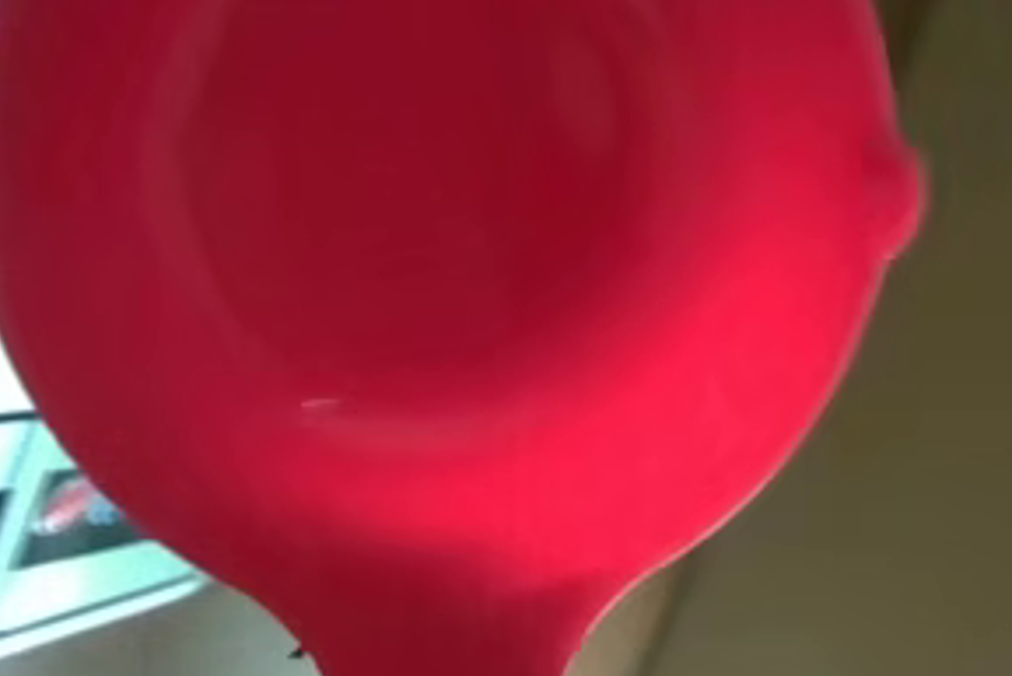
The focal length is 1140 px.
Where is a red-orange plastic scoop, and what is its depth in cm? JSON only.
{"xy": [425, 194], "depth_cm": 8.1}
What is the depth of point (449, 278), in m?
0.08
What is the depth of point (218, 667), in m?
0.34
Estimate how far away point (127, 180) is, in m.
0.08
